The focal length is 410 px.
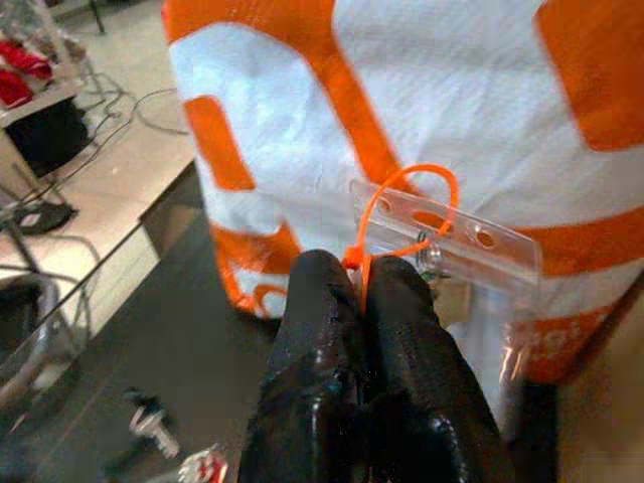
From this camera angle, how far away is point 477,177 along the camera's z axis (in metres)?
0.16

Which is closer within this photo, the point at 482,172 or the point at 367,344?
the point at 367,344

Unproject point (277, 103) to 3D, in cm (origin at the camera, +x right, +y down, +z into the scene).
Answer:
(-2.0, -5.8, 17.7)

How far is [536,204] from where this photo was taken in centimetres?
15.7

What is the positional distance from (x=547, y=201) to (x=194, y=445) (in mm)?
228

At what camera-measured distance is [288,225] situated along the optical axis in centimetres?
22.2

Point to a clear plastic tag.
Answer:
(443, 226)

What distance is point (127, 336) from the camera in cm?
30.6

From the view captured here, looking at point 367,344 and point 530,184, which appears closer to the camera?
point 367,344

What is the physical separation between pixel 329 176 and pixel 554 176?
0.296ft

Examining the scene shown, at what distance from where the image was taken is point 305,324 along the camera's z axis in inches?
2.61

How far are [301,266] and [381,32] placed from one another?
96 millimetres

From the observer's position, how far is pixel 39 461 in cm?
24.8

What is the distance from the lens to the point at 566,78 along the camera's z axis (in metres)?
0.13

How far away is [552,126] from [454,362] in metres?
0.11

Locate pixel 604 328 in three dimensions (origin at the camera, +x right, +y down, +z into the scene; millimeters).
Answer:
(140, 46, 202)

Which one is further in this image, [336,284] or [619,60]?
[619,60]

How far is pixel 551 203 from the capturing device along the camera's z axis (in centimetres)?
15.6
